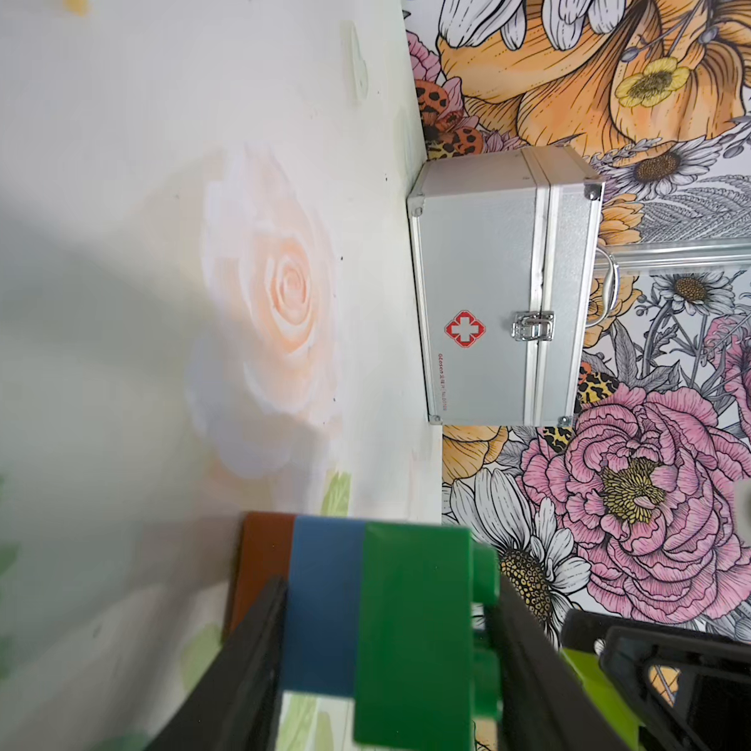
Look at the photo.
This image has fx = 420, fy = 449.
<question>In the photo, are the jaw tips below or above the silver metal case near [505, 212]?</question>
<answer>Below</answer>
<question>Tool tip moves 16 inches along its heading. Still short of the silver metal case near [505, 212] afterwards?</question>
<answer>No</answer>
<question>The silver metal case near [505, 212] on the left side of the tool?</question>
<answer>No</answer>
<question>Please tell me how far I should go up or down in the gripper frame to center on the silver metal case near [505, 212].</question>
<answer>1.3 inches up</answer>
